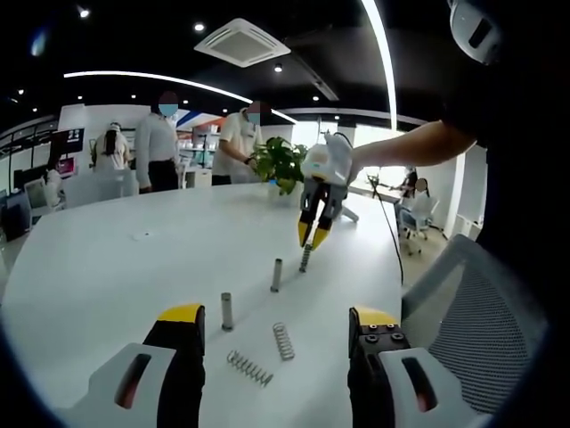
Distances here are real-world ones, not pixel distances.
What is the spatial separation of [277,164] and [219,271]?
2.040 ft

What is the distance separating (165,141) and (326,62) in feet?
10.17

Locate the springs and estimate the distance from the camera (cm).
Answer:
(248, 366), 15.9 cm

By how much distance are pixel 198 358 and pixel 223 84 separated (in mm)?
5001

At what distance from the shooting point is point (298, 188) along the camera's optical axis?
857mm

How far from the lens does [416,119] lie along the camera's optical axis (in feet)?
10.16

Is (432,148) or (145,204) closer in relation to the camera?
(432,148)

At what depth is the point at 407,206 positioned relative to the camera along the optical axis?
2.70m

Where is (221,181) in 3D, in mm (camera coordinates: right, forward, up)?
(-490, 1480, 331)

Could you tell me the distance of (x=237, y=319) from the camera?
227mm

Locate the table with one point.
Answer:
[169,254]

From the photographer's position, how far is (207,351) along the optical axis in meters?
0.17

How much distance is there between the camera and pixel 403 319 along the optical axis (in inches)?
10.46

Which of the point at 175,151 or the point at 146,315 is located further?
the point at 175,151

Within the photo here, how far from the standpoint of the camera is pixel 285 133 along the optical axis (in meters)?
5.69

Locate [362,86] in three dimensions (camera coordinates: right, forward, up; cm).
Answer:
(174.3, 298.4, 289.7)

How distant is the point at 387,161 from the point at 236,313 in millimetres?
374

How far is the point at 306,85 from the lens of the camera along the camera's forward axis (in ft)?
11.43

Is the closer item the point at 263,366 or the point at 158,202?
the point at 263,366
